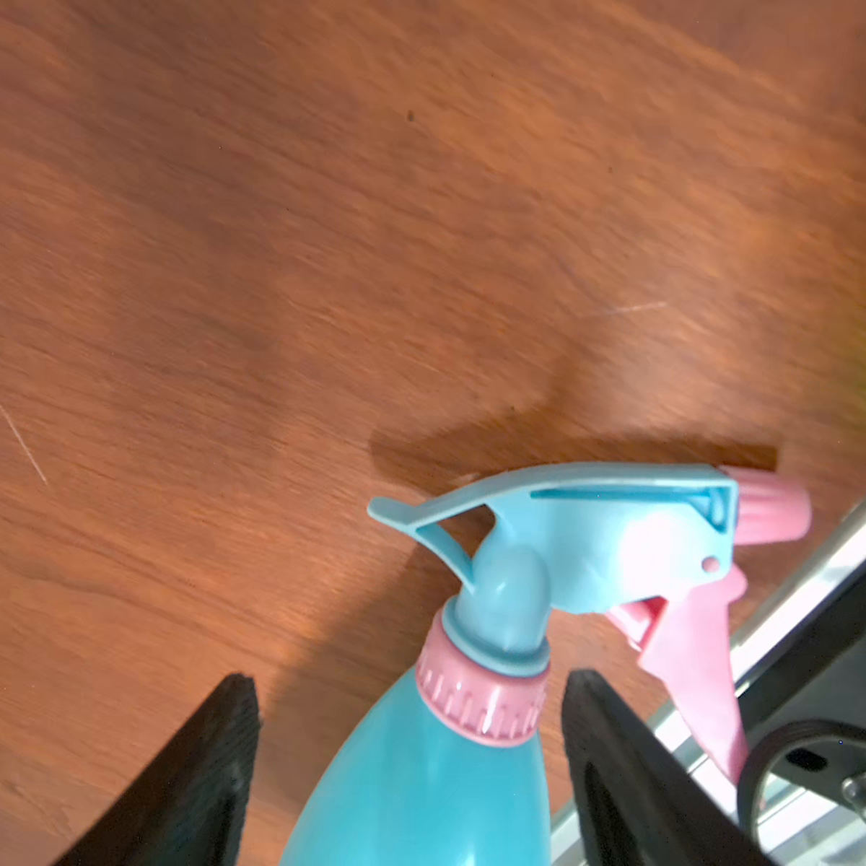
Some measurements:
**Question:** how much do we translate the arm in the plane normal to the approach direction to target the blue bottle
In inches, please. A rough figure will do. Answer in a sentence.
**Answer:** The in-plane displacement between the gripper axis and the blue bottle amounts to 0 inches to the right and 1 inch down.

